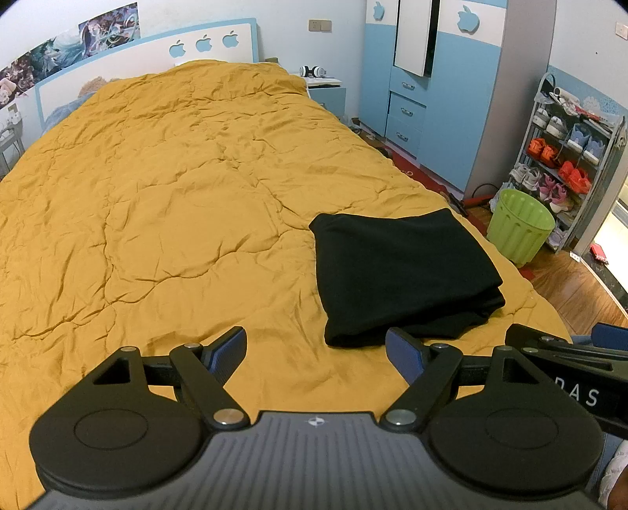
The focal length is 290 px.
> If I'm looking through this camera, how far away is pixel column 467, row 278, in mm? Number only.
303
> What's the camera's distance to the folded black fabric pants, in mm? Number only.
321
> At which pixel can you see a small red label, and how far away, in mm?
Small red label not found.
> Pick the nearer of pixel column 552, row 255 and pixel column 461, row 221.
pixel column 461, row 221
